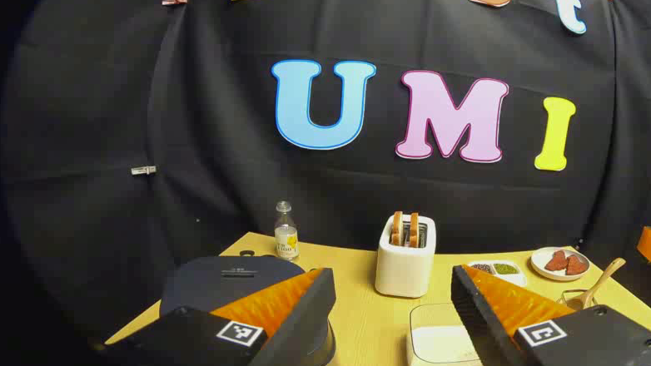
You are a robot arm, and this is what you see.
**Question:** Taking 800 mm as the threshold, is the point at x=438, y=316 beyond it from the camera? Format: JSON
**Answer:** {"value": false}

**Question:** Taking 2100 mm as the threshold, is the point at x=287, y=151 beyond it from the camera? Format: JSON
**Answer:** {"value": false}

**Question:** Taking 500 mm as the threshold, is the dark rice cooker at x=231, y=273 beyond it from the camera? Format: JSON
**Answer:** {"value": false}

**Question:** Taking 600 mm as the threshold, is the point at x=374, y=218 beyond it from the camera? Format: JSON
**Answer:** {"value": true}

